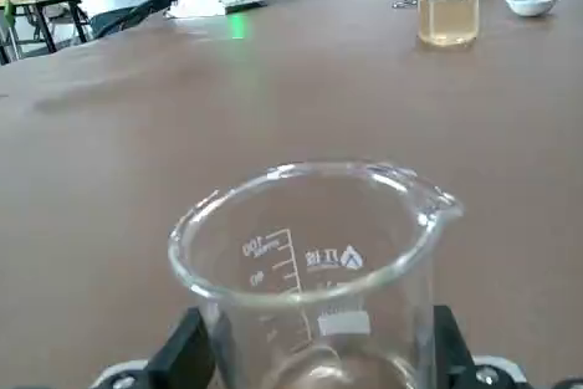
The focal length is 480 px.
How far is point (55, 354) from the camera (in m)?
0.174
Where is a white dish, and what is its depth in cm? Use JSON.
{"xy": [527, 4], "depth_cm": 63.3}
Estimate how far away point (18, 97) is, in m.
0.542
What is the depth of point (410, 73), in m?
0.466
